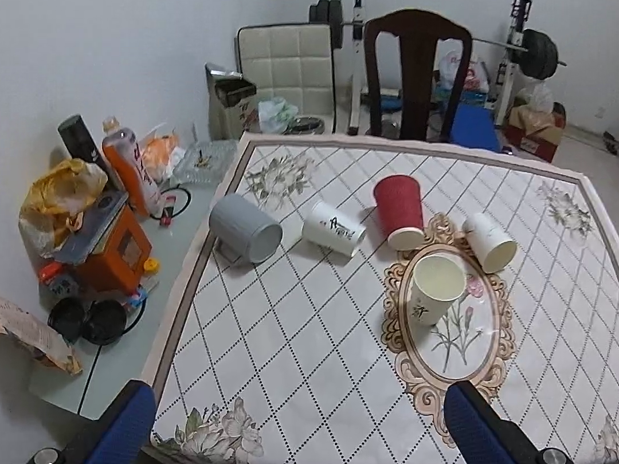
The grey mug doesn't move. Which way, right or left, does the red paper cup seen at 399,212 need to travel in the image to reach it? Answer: Left
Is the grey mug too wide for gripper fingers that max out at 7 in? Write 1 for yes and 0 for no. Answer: 0
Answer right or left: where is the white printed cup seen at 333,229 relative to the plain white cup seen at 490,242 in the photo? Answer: Left
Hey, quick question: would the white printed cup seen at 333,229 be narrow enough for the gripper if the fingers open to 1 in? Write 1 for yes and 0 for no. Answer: 0
